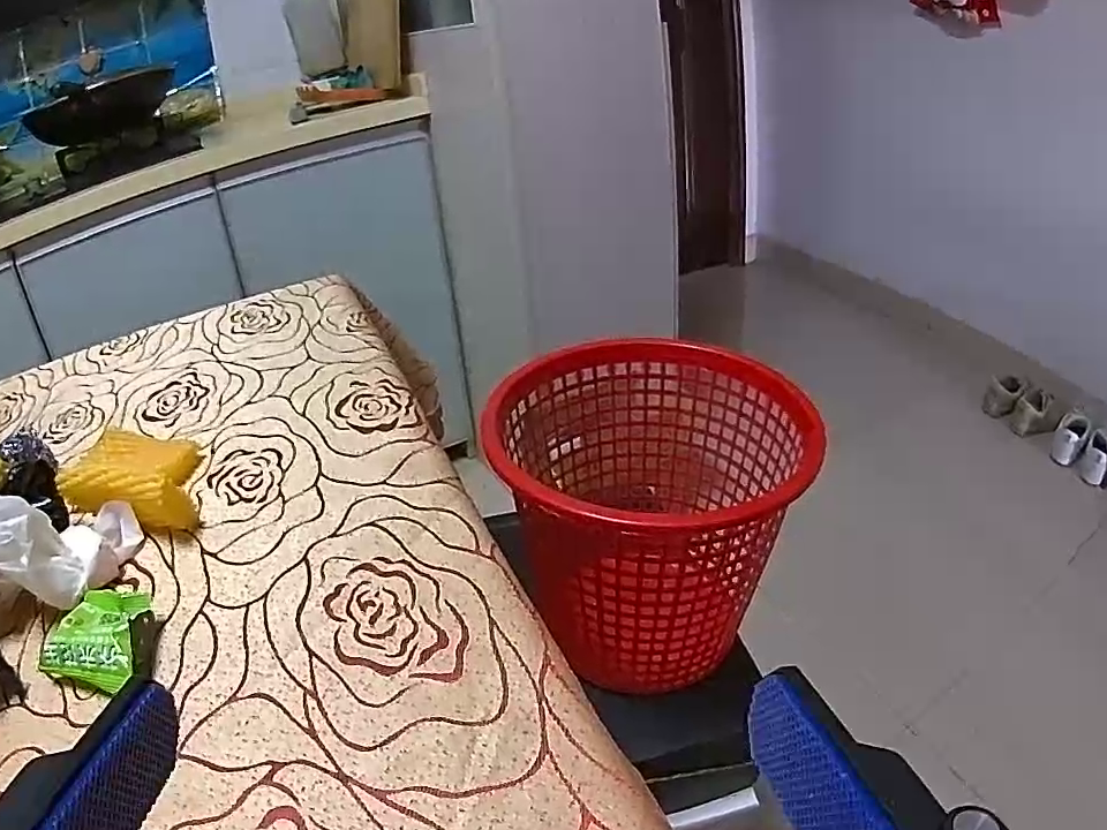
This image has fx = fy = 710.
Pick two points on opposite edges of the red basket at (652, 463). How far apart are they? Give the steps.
Actual span ≈ 18.6 cm
Edges: (481, 426), (764, 567)
Span in pixels = √((764 − 481)² + (567 − 426)²) = 316 px
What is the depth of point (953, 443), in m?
1.391
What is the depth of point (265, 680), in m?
0.282
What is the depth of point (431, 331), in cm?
136.9
